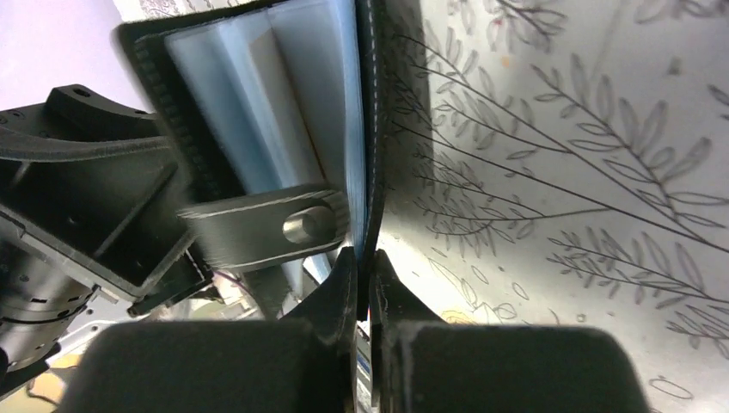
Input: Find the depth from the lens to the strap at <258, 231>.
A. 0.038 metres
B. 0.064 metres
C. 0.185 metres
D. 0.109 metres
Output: D.
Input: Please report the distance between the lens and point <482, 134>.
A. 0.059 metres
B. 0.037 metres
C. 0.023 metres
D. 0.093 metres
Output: D.
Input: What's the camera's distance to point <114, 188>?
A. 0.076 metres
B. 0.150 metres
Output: B.
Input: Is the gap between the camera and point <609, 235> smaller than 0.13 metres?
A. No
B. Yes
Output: B.
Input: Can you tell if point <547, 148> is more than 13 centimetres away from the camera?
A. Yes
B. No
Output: B.
